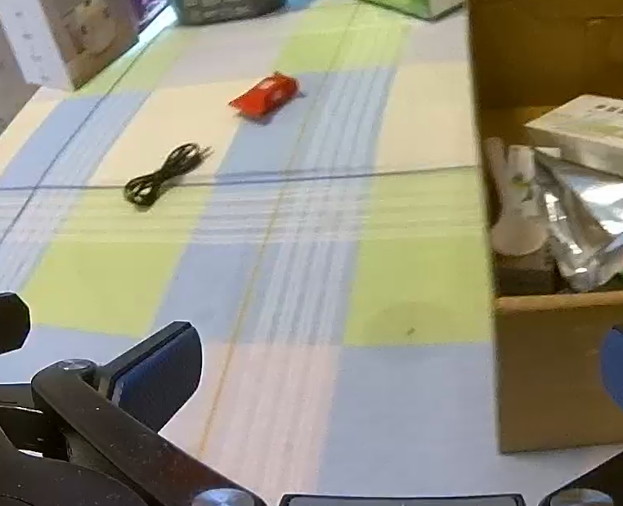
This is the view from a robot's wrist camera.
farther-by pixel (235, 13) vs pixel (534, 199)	37.9cm
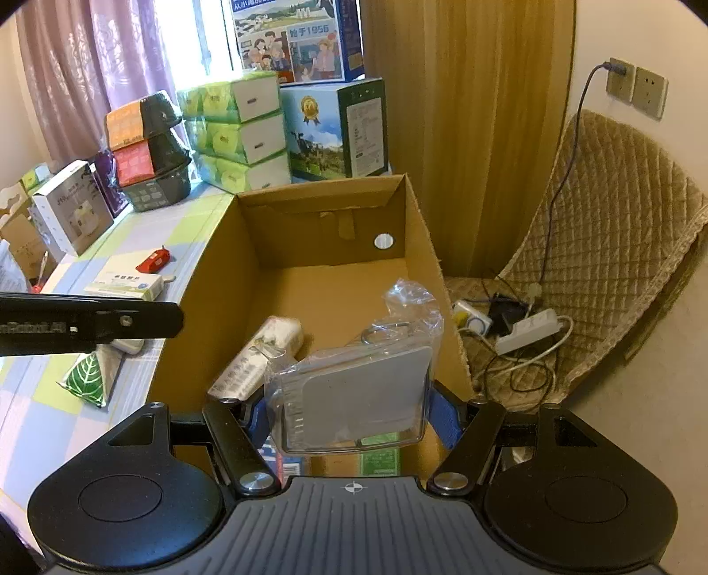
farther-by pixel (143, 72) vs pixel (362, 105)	52.9cm
